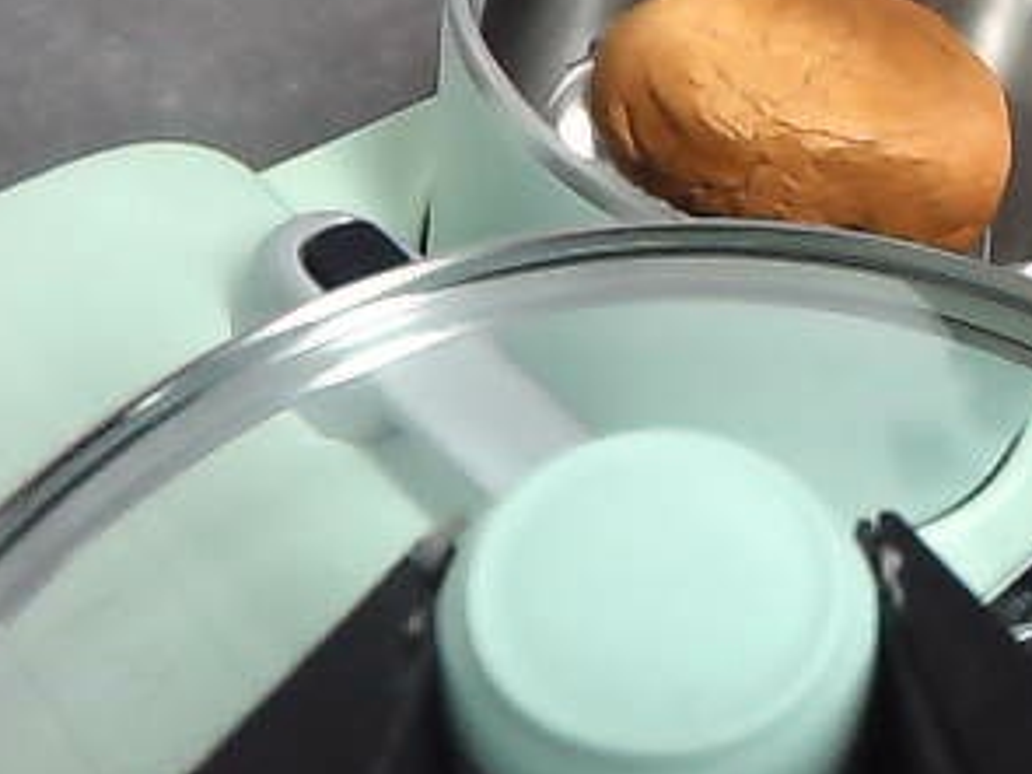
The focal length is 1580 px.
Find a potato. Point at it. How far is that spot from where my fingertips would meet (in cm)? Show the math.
Where the fingertips would meet: pixel (672, 580), depth ~ 12.3 cm
Potato: pixel (799, 110), depth ~ 32.3 cm
Forward = object depth - fingertip depth = 32.3 - 12.3 = 20.0 cm
Right of the fingertips ~ 2.7 cm
Down from the fingertips ~ -4.8 cm
Straight-line distance = sqrt(forward**2 + right**2 + down**2) = sqrt(20.0**2 + 2.7**2 + (-4.8)**2) = 20.7 cm
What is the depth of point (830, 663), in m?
0.101
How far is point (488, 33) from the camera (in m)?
0.337
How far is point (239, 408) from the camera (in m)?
0.174
